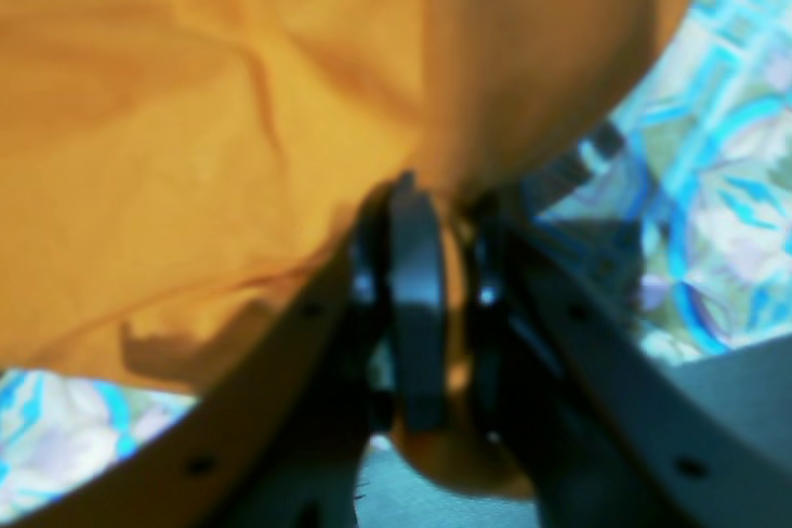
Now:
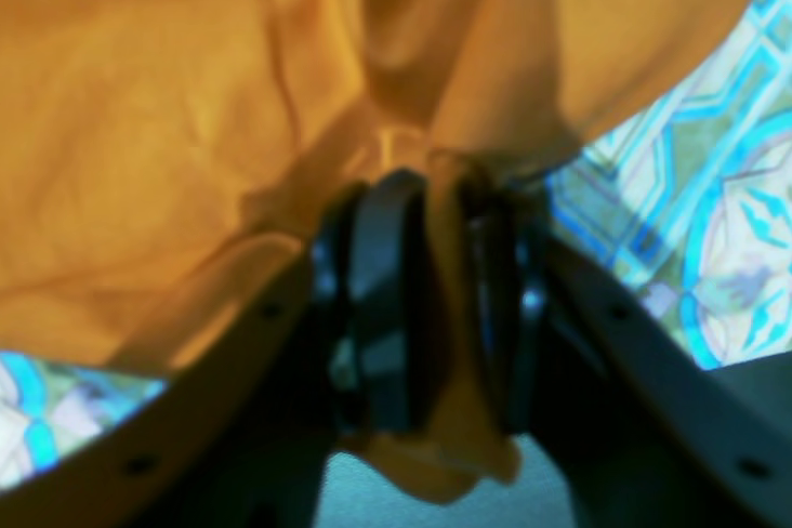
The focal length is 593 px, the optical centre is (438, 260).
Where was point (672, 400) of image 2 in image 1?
on the gripper
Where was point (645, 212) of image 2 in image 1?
[623, 211]
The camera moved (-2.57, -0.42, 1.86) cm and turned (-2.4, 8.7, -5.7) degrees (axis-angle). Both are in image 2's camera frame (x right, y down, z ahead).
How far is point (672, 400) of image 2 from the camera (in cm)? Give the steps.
Same point in image 1: it moves with the camera, so can't triangulate
Depth: about 6.6 cm
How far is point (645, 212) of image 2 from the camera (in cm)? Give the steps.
Same point in image 1: (623, 211)
Lens distortion: small
With the camera's turn undone = (623, 211) rotated by (2.4, -8.7, 5.7) degrees = (534, 202)
Parallax in x = 534 - 645 = -111 px
Pixels from centre = 534 - 438 = 96 px
Depth = (focal length * move right - pixels from centre * move ahead) / parallax = (593 * (-2.57) - 96 * 1.86) / (-111) = (-1524.01 - 178.56) / (-111) = -1702.57 / (-111) = 15.3 cm
